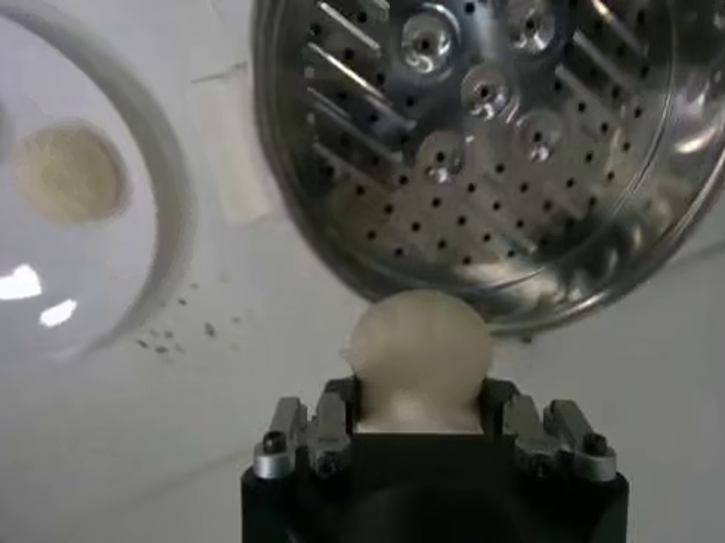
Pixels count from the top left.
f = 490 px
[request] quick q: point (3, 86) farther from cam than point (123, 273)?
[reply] no
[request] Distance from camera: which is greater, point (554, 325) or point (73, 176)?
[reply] point (73, 176)
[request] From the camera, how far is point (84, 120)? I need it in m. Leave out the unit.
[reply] 0.432
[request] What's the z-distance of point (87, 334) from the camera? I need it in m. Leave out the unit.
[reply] 0.508
